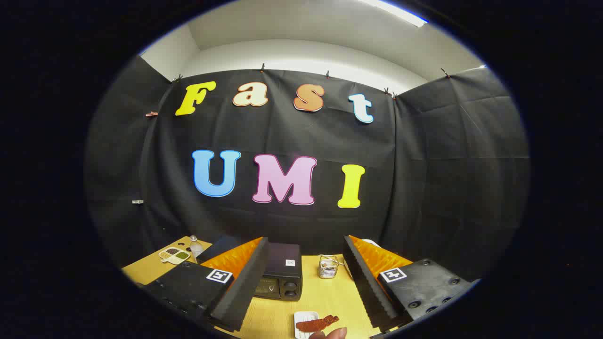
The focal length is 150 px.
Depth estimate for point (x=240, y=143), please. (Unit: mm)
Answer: 801 mm
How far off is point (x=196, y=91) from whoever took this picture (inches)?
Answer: 29.0 in
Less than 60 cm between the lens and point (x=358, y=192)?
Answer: no
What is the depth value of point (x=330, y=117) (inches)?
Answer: 35.0 in
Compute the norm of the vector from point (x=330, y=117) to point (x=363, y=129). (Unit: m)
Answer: 0.239 m
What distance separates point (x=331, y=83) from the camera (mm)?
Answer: 906 mm
